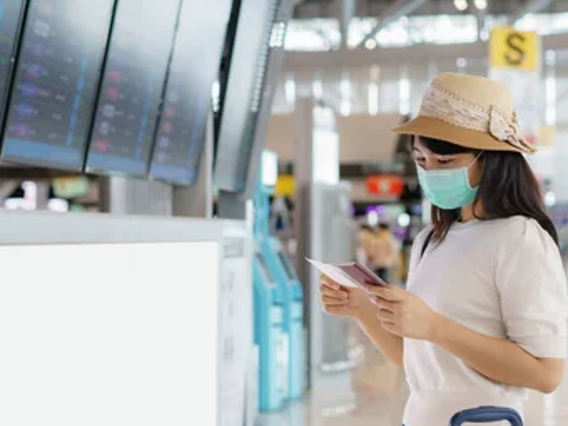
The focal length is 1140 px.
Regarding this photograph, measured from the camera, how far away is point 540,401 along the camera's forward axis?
29.4 feet

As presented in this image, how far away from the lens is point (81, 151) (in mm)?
4017

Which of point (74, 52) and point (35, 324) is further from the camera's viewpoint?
point (74, 52)

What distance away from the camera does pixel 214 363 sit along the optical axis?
15.2ft

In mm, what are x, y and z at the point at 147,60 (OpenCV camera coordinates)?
(-530, -591, 4482)

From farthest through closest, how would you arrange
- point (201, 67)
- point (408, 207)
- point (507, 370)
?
point (408, 207), point (201, 67), point (507, 370)

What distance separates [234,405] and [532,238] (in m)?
3.18

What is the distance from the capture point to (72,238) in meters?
3.31

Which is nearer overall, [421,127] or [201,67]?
[421,127]

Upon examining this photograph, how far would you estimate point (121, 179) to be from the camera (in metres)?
6.24

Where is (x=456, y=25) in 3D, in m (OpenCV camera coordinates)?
(6.26, -6.77, 41.62)

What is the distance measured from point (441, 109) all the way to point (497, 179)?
7.2 inches

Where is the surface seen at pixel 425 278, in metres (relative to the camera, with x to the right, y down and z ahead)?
(0.30, 0.14, 2.40)

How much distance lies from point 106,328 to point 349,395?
20.6 feet

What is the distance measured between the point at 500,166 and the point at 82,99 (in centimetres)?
196

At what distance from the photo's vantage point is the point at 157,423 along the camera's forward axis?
3961 millimetres

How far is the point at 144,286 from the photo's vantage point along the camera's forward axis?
12.7ft

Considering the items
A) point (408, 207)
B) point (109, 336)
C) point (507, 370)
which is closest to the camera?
point (507, 370)

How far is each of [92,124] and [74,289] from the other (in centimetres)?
92

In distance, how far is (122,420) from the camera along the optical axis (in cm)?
362

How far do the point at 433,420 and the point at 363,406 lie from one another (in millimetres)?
6668

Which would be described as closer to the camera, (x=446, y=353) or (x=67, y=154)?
(x=446, y=353)

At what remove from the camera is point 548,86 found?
42469 mm
